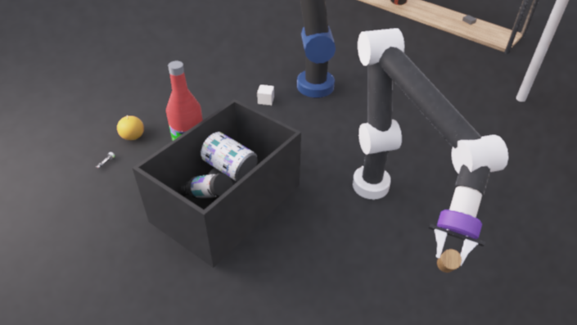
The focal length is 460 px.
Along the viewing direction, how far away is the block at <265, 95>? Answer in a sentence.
The camera's distance to the block at <265, 95> comes out to 135.7 centimetres.
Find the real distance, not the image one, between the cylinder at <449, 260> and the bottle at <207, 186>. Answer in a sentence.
The vector from the cylinder at <449, 260> to the bottle at <207, 186> has a length of 49.6 centimetres.
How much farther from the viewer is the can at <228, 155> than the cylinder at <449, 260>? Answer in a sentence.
In this image, the can at <228, 155> is behind the cylinder at <449, 260> by roughly 24.0 centimetres.
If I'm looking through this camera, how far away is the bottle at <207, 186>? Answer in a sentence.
The depth of the bottle at <207, 186> is 96.8 centimetres.
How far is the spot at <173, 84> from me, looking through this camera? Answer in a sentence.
The z-distance from the camera to the spot at <173, 84> is 99.6 centimetres.
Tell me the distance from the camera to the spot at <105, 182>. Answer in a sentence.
Relative to the camera, the spot at <105, 182> sits at a depth of 114.4 centimetres.
